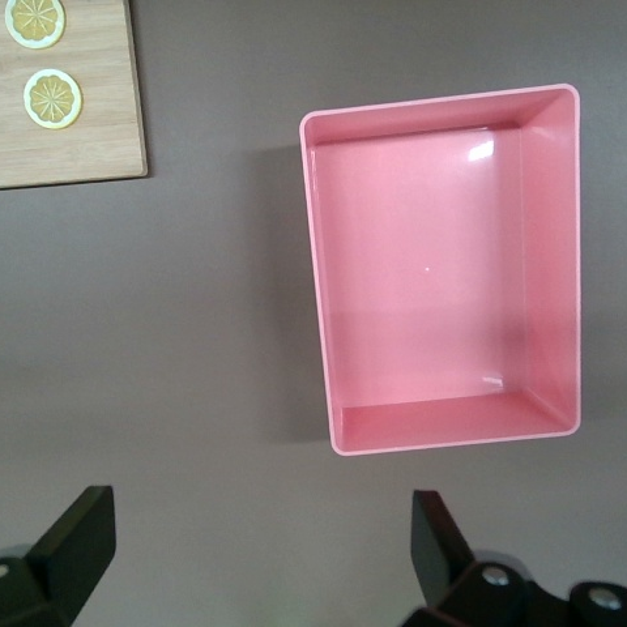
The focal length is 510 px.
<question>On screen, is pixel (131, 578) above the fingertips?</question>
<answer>no</answer>
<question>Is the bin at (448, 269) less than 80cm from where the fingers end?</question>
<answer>yes</answer>
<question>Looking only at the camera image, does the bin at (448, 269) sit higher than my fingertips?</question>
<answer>yes</answer>
